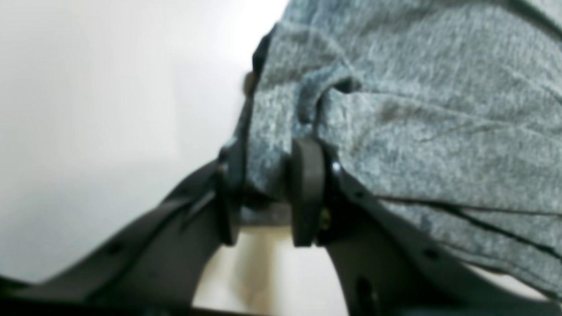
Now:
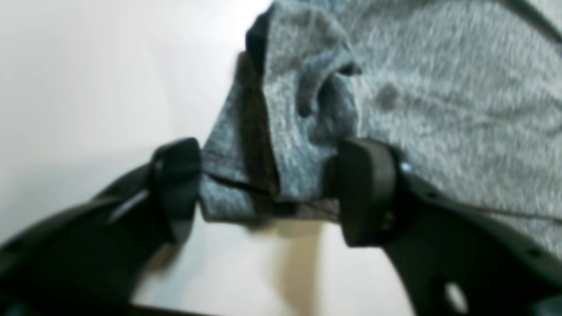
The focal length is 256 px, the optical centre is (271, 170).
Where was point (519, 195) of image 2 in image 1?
[522, 193]
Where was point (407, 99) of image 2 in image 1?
[407, 110]
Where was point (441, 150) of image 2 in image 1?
[440, 154]
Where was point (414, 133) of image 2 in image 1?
[413, 140]
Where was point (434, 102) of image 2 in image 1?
[434, 109]
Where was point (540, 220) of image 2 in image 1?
[544, 216]
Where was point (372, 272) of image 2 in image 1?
hidden
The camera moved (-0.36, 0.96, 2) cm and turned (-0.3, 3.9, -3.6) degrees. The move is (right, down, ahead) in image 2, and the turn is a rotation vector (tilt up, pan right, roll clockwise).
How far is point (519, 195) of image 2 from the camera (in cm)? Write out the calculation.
Match in image 1: (522, 193)
Lens distortion: small
Corrected for the turn = (522, 193) rotated by (0.3, -3.9, 3.6) degrees = (488, 205)
Disparity in x = 488 - 519 = -31 px
Pixels from centre = 488 - 271 = 217 px
Depth = (focal length * move right - pixels from centre * move ahead) / disparity = (256 * (-0.36) - 217 * 2) / (-31) = (-92.16 - 434) / (-31) = -526.16 / (-31) = 17.0 cm
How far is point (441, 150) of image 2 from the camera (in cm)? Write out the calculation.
Match in image 1: (440, 154)
Lens distortion: small
Corrected for the turn = (440, 154) rotated by (0.3, -3.9, 3.6) degrees = (417, 163)
Disparity in x = 417 - 441 = -24 px
Pixels from centre = 417 - 271 = 146 px
Depth = (focal length * move right - pixels from centre * move ahead) / disparity = (256 * (-0.36) - 146 * 2) / (-24) = (-92.16 - 292) / (-24) = -384.16 / (-24) = 16.0 cm
